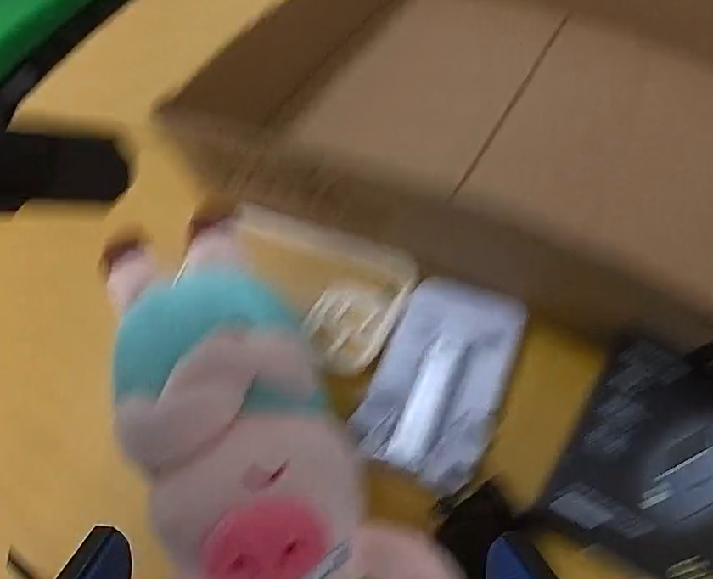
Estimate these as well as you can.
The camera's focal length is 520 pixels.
Prompt: Looking at this photo, is pixel <489, 345> farther from the camera than pixel <268, 514>? Yes or no?
Response: Yes.

Prompt: Looking at this photo, is pixel <626, 245> farther from the camera than pixel <423, 458>? Yes or no?
Response: Yes.

Prompt: Looking at this photo, is pixel <145, 484> farther from the camera than pixel <343, 505>? Yes or no?
Response: Yes.

